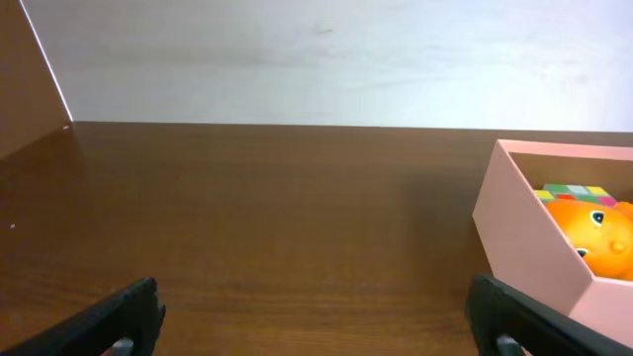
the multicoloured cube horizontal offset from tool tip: right by 0.27 metres
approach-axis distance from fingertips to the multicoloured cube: 0.22 metres
